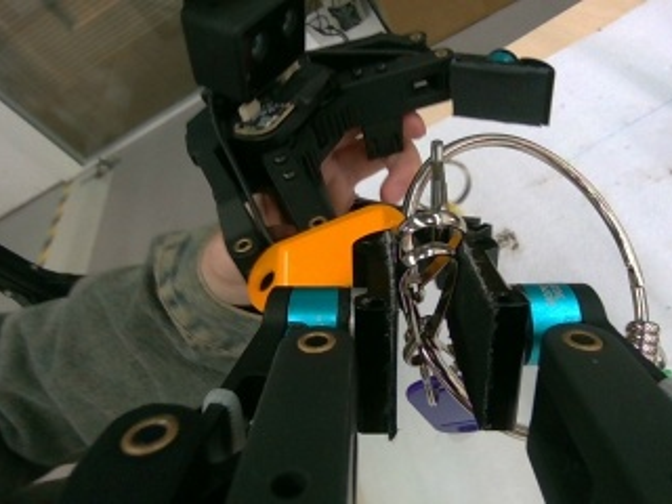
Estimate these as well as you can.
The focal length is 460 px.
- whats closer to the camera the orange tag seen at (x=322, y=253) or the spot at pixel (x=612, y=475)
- the spot at pixel (x=612, y=475)
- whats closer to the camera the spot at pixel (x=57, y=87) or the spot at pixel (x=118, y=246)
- the spot at pixel (x=118, y=246)
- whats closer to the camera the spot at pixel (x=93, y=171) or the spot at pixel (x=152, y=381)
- the spot at pixel (x=152, y=381)
